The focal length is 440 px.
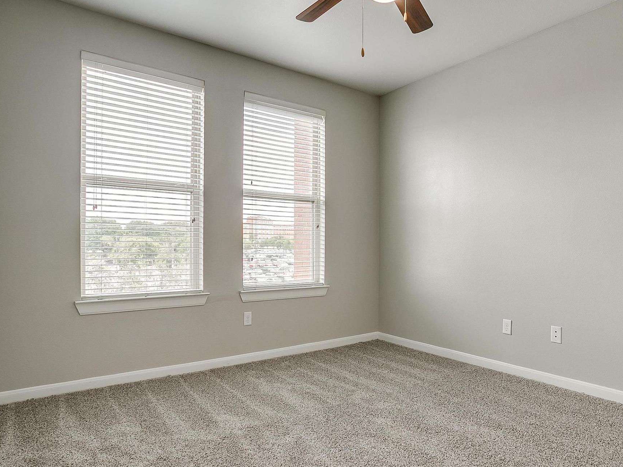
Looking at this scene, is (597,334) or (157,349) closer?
(597,334)

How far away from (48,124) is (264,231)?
68.0 inches

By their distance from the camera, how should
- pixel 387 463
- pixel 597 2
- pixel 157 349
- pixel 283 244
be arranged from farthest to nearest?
1. pixel 283 244
2. pixel 157 349
3. pixel 597 2
4. pixel 387 463

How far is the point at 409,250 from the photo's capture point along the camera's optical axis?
4.24 m

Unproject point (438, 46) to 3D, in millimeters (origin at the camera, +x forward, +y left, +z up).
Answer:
(3423, -1018, 1487)

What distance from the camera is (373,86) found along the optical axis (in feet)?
14.4

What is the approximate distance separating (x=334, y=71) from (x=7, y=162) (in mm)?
2632

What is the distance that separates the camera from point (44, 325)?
2912mm

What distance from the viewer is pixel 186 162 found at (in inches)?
137

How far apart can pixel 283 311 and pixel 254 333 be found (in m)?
0.33

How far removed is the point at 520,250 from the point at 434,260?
0.88 m

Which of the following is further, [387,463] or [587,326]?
[587,326]

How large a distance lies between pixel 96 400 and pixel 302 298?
1.83 metres

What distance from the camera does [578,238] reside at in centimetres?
288

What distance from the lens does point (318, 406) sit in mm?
2693

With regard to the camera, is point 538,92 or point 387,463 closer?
point 387,463

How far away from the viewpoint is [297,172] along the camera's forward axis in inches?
162

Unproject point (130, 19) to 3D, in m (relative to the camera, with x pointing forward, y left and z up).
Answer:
(3.23, 1.27, 1.52)

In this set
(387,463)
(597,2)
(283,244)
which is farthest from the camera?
(283,244)

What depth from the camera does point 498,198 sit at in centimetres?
341

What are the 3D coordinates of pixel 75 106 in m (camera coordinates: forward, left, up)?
(3.04, 1.56, 0.84)

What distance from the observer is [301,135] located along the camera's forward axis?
4.15m

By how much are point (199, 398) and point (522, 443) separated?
194 centimetres
